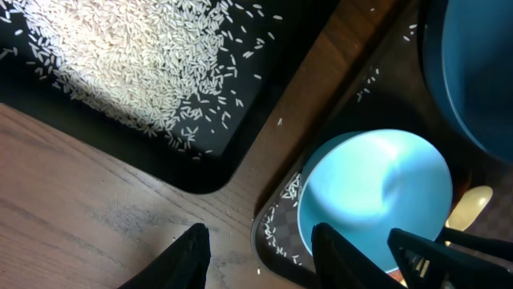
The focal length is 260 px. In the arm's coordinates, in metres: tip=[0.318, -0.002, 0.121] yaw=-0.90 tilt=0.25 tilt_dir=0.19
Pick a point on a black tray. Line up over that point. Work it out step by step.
Black tray: pixel (29, 95)
Spot straight below the gripper: (241, 163)
Error right in the picture ≈ -0.146 m
Error up in the picture ≈ 0.046 m
Picture right, in the arm's axes = (cos(yaw), sin(yaw)) = (cos(-0.90), sin(-0.90)) = (0.622, -0.783)
Picture up, in the arm's axes = (-sin(yaw), cos(yaw)) = (0.783, 0.622)
Move = error right × picture right + error up × picture up = -0.146 × (0.622, -0.783) + 0.046 × (0.783, 0.622) = (-0.055, 0.143) m
Target = tip + move = (0.318, -0.002) + (-0.055, 0.143) = (0.263, 0.141) m
Length of the move = √((-0.055)² + 0.143²) = 0.153 m
Lined up before moving (within 0.02 m)? 0.153 ≥ 0.02, so no
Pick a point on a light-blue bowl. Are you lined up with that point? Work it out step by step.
Light-blue bowl: pixel (377, 176)
Spot straight below the gripper: (241, 163)
Error right in the picture ≈ 0.123 m
Error up in the picture ≈ -0.025 m
Picture right, in the arm's axes = (cos(yaw), sin(yaw)) = (cos(-0.90), sin(-0.90)) = (0.622, -0.783)
Picture up, in the arm's axes = (-sin(yaw), cos(yaw)) = (0.783, 0.622)
Move = error right × picture right + error up × picture up = 0.123 × (0.622, -0.783) + (-0.025) × (0.783, 0.622) = (0.057, -0.112) m
Target = tip + move = (0.318, -0.002) + (0.057, -0.112) = (0.375, -0.114) m
Length of the move = √(0.057² + (-0.112)²) = 0.126 m
Lined up (within 0.02 m)? 0.126 ≥ 0.02, so no
